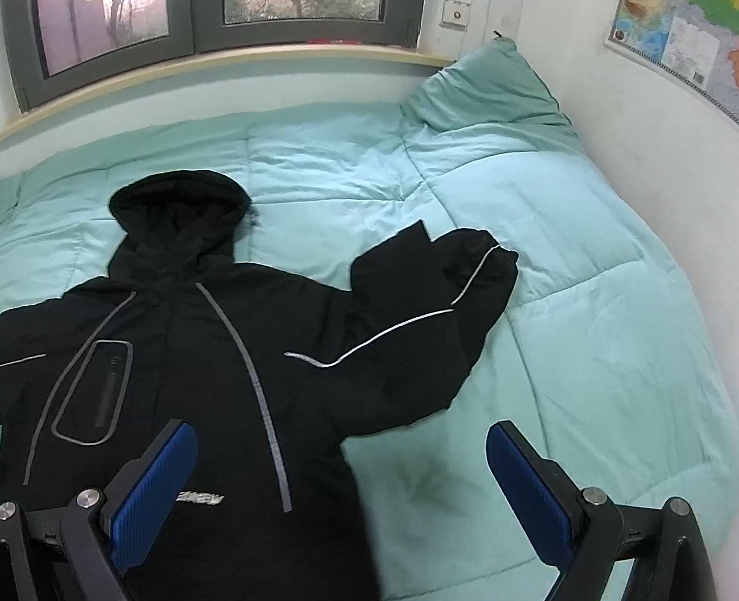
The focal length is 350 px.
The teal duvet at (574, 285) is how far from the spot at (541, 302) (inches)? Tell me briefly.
The straight-line distance between the spot at (541, 302) and the teal duvet at (574, 285) is 2.4 in.
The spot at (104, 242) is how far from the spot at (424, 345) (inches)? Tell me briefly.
The straight-line distance between the spot at (424, 345) and the spot at (104, 242) is 24.4 in.
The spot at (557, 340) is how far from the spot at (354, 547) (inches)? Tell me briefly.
The straight-line distance between the spot at (354, 547) and the spot at (557, 340) is 14.2 in.
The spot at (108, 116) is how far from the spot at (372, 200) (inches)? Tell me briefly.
The straight-line distance between the spot at (372, 200) and the spot at (108, 116) is 28.8 in.
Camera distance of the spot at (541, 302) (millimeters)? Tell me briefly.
Measured from the camera, the spot at (541, 302) is 455 mm away.
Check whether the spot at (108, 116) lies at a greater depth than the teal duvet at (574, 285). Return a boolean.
True
